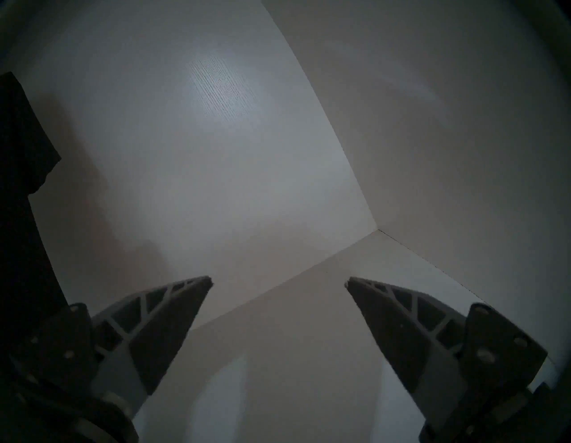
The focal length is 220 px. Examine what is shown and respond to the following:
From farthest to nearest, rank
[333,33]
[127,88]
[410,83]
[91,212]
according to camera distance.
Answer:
[91,212] → [127,88] → [333,33] → [410,83]

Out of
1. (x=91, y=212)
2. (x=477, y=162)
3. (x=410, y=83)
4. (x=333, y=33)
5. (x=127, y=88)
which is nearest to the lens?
(x=477, y=162)

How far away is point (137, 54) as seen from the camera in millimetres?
357

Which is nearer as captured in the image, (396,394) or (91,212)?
(396,394)

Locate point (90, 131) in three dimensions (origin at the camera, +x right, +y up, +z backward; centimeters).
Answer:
(-40.5, 18.4, -38.6)

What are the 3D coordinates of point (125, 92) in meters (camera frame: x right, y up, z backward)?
(-0.315, 0.251, -0.375)

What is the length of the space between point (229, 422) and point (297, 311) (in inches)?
8.65

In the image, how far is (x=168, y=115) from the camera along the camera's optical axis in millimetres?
399

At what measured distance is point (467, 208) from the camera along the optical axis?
203 mm

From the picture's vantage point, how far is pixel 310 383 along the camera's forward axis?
0.909 feet

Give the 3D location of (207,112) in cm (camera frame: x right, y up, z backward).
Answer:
(-14.5, 20.6, -40.7)

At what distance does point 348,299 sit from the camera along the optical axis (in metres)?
0.377

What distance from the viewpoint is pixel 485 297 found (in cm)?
23.2

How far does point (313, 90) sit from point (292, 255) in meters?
0.358

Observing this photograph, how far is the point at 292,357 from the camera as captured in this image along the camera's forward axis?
1.088 ft

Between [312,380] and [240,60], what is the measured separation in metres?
0.555

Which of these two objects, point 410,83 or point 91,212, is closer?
point 410,83

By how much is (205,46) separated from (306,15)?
0.213 metres

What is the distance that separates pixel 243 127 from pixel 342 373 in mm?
447

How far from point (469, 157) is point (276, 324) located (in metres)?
0.406

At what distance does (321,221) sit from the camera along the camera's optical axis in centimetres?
49.4

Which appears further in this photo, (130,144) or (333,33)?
(130,144)

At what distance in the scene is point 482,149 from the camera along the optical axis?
0.150 m
